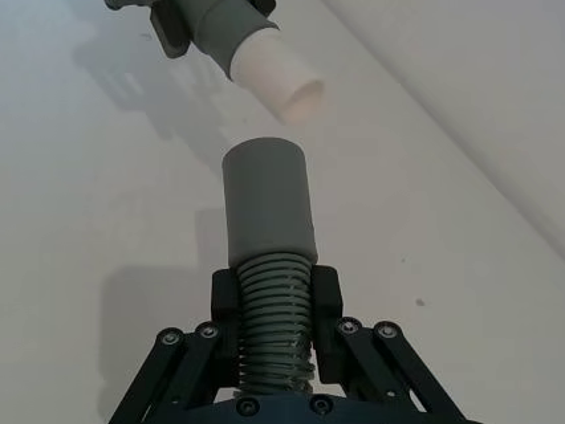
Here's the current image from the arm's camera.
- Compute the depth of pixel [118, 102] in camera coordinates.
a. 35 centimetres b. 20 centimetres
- a
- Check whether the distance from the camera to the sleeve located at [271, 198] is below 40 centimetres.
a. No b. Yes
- b
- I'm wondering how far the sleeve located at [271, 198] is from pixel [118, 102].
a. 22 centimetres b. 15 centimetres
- a
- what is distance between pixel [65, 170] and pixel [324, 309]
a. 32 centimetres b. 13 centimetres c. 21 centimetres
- c
